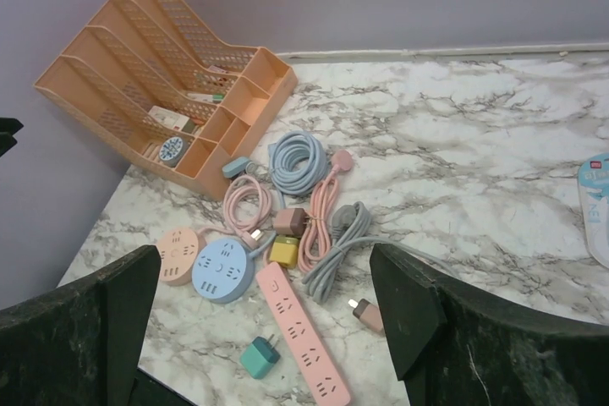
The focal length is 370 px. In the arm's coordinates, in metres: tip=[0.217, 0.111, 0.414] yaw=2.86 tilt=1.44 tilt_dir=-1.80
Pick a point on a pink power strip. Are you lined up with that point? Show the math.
Pink power strip: pixel (320, 374)
Where the gripper would land if lowered straight down: (402, 372)
Error right in the image ≈ -0.100 m
Error up in the image ≈ 0.001 m
Image right, in the arm's axes = (cos(yaw), sin(yaw)) = (cos(2.86), sin(2.86)) = (-0.961, 0.278)
Image up, in the arm's axes = (-sin(yaw), cos(yaw)) = (-0.278, -0.961)
Move = error right × image right + error up × image up = -0.100 × (-0.961, 0.278) + 0.001 × (-0.278, -0.961) = (0.096, -0.029) m
Target = tip + move = (0.217, 0.111) + (0.096, -0.029) = (0.313, 0.082) m
Distance to move = √(0.096² + (-0.029)²) = 0.100 m
Lined up (within 0.02 m)? 0.100 ≥ 0.02, so no
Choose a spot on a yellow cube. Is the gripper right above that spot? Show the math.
Yellow cube: pixel (283, 251)
Where the gripper would land if lowered straight down: (402, 372)
Error right in the image ≈ -0.149 m
Error up in the image ≈ 0.185 m
Image right, in the arm's axes = (cos(yaw), sin(yaw)) = (cos(2.86), sin(2.86)) = (-0.961, 0.278)
Image up, in the arm's axes = (-sin(yaw), cos(yaw)) = (-0.278, -0.961)
Move = error right × image right + error up × image up = -0.149 × (-0.961, 0.278) + 0.185 × (-0.278, -0.961) = (0.092, -0.219) m
Target = tip + move = (0.217, 0.111) + (0.092, -0.219) = (0.309, -0.108) m
Distance to move = √(0.092² + (-0.219)²) = 0.238 m
Lined up (within 0.02 m)? 0.238 ≥ 0.02, so no
